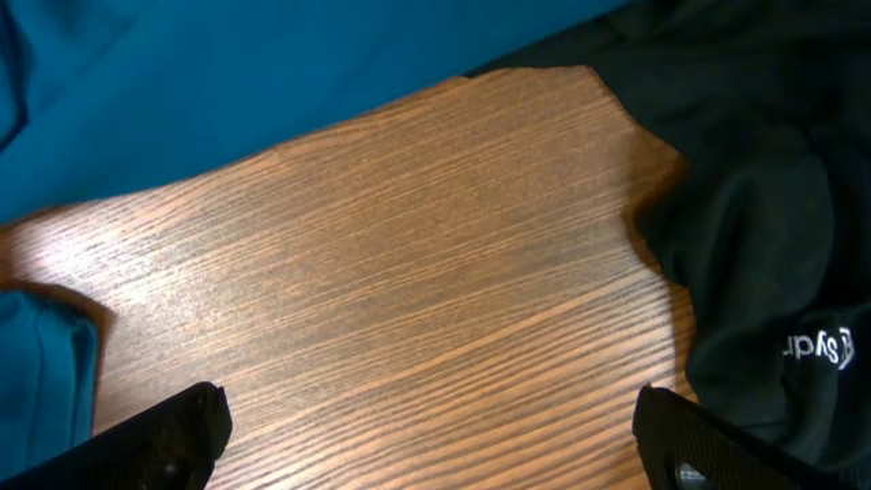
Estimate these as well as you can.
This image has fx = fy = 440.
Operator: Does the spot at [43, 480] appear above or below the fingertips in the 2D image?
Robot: The spot at [43, 480] appears below the fingertips in the 2D image.
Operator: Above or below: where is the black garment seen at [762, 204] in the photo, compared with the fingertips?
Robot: The black garment seen at [762, 204] appears above the fingertips in the photo.
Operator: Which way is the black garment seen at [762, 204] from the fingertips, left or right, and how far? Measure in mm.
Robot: Maybe 145 millimetres right.
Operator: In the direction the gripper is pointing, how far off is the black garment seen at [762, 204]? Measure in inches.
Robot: 4.4 inches in the pointing direction.
